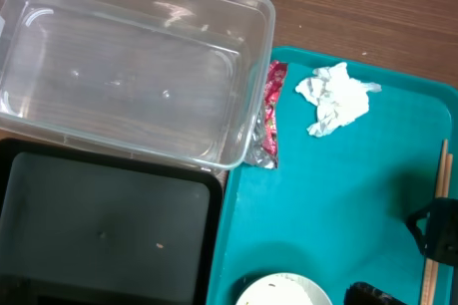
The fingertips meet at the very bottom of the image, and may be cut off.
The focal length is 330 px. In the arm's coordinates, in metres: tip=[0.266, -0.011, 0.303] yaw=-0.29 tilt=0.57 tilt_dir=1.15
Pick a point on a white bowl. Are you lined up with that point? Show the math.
White bowl: pixel (262, 303)
Going straight down, the gripper lands at: (169, 233)
Gap right in the image ≈ 0.114 m
Gap up in the image ≈ -0.082 m
Image right, in the arm's axes = (cos(yaw), sin(yaw)) = (cos(-0.29), sin(-0.29)) = (0.958, -0.286)
Image up, in the arm's axes = (-sin(yaw), cos(yaw)) = (0.286, 0.958)
Move = gap right · image right + gap up · image up = 0.114 · (0.958, -0.286) + (-0.082) · (0.286, 0.958) = (0.086, -0.111) m
Goal = tip + move = (0.266, -0.011) + (0.086, -0.111) = (0.352, -0.122) m
Distance to move = √(0.086² + (-0.111)²) = 0.140 m
Lined up (within 0.02 m)? 0.140 ≥ 0.02, so no
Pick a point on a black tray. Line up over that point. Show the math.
Black tray: pixel (94, 223)
Going straight down, the gripper lands at: (169, 233)
Gap right in the image ≈ -0.092 m
Gap up in the image ≈ 0.011 m
Image right, in the arm's axes = (cos(yaw), sin(yaw)) = (cos(-0.29), sin(-0.29)) = (0.958, -0.286)
Image up, in the arm's axes = (-sin(yaw), cos(yaw)) = (0.286, 0.958)
Move = gap right · image right + gap up · image up = -0.092 · (0.958, -0.286) + 0.011 · (0.286, 0.958) = (-0.085, 0.037) m
Goal = tip + move = (0.266, -0.011) + (-0.085, 0.037) = (0.181, 0.026) m
Distance to move = √((-0.085)² + 0.037²) = 0.093 m
Lined up before the move (within 0.02 m)? 0.093 ≥ 0.02, so no
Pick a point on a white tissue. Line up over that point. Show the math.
White tissue: pixel (333, 91)
Going straight down, the gripper lands at: (169, 233)
Gap right in the image ≈ 0.200 m
Gap up in the image ≈ 0.179 m
Image right, in the arm's axes = (cos(yaw), sin(yaw)) = (cos(-0.29), sin(-0.29)) = (0.958, -0.286)
Image up, in the arm's axes = (-sin(yaw), cos(yaw)) = (0.286, 0.958)
Move = gap right · image right + gap up · image up = 0.200 · (0.958, -0.286) + 0.179 · (0.286, 0.958) = (0.243, 0.114) m
Goal = tip + move = (0.266, -0.011) + (0.243, 0.114) = (0.509, 0.103) m
Distance to move = √(0.243² + 0.114²) = 0.268 m
Lined up before the move (within 0.02 m)? 0.268 ≥ 0.02, so no
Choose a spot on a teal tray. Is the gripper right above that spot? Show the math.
Teal tray: pixel (313, 217)
Going straight down, the gripper lands at: (169, 233)
Gap right in the image ≈ 0.185 m
Gap up in the image ≈ 0.022 m
Image right, in the arm's axes = (cos(yaw), sin(yaw)) = (cos(-0.29), sin(-0.29)) = (0.958, -0.286)
Image up, in the arm's axes = (-sin(yaw), cos(yaw)) = (0.286, 0.958)
Move = gap right · image right + gap up · image up = 0.185 · (0.958, -0.286) + 0.022 · (0.286, 0.958) = (0.184, -0.032) m
Goal = tip + move = (0.266, -0.011) + (0.184, -0.032) = (0.450, -0.043) m
Distance to move = √(0.184² + (-0.032)²) = 0.187 m
Lined up (within 0.02 m)? 0.187 ≥ 0.02, so no
